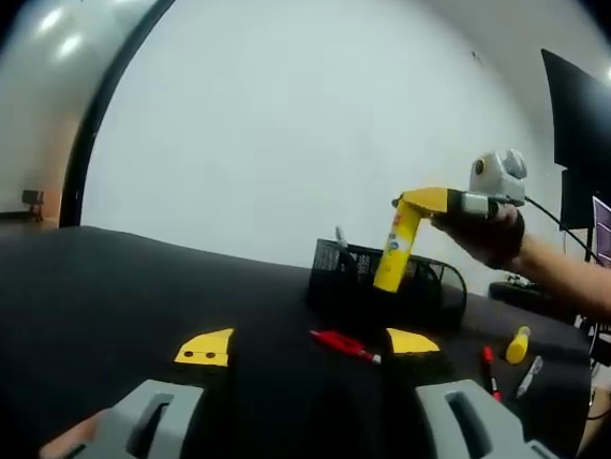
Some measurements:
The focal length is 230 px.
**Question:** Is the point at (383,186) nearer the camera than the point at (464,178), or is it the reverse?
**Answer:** point at (383,186)

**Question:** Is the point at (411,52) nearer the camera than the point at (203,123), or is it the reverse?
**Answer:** point at (203,123)

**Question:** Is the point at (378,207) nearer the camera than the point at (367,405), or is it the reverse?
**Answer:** point at (367,405)

